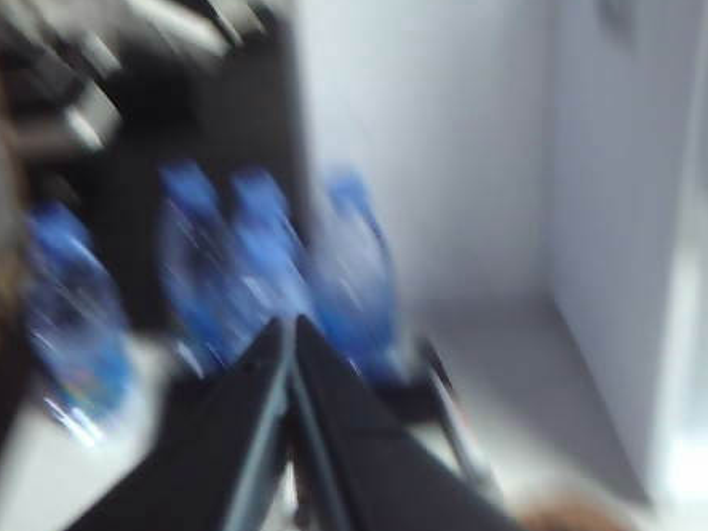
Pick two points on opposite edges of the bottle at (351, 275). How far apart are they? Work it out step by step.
Physical span ≈ 7.1 cm
Opposite edges: (310, 279), (391, 272)
Apparent span = √((391 - 310)² + (279 - 272)²) = 81 px
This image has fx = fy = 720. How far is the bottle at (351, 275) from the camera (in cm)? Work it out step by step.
Distance from the camera = focal length · physical span / apparent span = 720 · 7.1 / 81 = 63.1 cm
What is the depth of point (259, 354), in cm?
8.8
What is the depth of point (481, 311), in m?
0.697
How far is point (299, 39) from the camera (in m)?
0.600
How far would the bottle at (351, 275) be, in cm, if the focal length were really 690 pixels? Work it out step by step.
Distance from the camera = focal length · physical span / apparent span = 690 · 7.1 / 81 = 60.5 cm
